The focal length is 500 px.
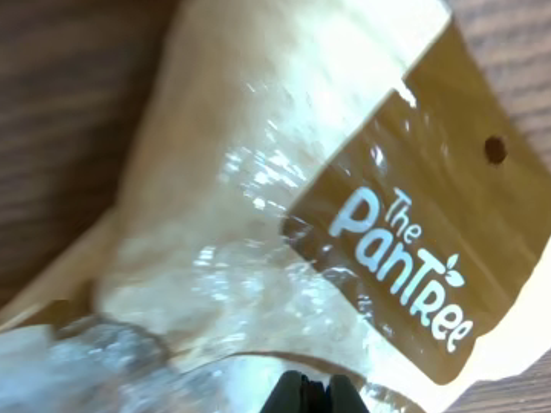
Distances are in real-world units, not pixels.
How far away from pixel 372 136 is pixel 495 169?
3.9cm

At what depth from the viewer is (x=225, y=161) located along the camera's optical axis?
116 mm

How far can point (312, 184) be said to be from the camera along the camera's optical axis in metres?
0.12

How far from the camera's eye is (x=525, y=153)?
0.443 ft

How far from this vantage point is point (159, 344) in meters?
0.13

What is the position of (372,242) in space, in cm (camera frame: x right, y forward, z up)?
(2.5, 12.7, -0.9)

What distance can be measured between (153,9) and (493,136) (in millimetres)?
90

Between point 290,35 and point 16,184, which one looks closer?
point 290,35

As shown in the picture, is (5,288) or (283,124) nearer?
(283,124)

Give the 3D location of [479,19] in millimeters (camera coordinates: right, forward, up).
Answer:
(50, 119, 46)

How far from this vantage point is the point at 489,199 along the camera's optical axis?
0.430 ft

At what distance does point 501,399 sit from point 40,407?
16.2cm

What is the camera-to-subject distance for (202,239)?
12.2 cm

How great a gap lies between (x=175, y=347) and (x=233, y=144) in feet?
0.19

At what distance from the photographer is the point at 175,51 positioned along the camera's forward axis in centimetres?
11.7

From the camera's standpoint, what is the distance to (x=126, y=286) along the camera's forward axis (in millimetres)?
124

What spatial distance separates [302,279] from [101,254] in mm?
51

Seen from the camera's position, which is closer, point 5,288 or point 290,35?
point 290,35

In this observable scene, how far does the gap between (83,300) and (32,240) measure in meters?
0.03

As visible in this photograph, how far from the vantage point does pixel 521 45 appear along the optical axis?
123mm

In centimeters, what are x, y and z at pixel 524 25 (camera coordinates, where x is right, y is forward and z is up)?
(6.2, 12.0, 4.5)
